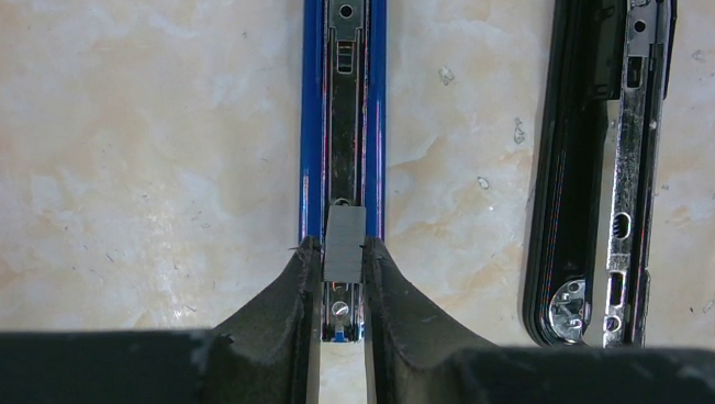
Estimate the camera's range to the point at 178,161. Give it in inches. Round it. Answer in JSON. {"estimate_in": 8}
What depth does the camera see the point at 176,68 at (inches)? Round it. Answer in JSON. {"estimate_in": 7}
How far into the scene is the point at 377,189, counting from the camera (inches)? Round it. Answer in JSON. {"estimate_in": 7}
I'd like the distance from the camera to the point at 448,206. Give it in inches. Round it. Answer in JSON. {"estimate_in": 8}
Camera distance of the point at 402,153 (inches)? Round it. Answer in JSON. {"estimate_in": 8}
